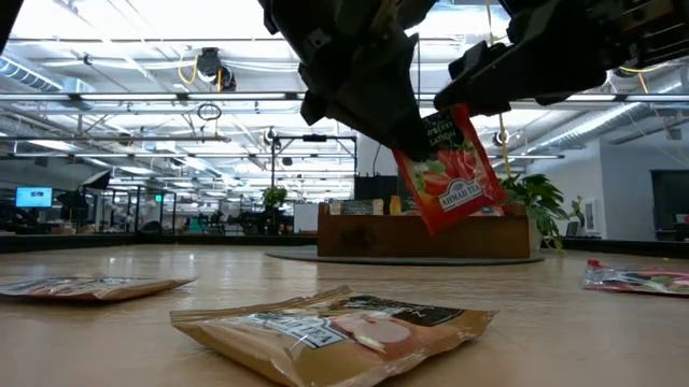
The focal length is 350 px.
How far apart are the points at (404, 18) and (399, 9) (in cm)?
1.8
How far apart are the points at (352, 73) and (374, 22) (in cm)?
2.9
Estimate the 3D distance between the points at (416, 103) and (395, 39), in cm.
4.3
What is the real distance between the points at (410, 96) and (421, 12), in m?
0.08
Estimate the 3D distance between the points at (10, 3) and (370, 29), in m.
0.41
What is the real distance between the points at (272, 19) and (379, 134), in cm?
10.5
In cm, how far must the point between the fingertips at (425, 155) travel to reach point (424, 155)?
0.5
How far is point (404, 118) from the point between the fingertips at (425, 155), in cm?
3.2
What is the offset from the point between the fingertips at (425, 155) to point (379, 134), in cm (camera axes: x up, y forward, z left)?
1.4, -0.2, 3.2
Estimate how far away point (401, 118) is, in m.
0.23
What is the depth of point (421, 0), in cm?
24.6
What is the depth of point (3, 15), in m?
0.36
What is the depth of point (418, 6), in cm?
25.4
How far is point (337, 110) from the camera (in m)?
0.24
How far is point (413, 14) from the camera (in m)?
0.26
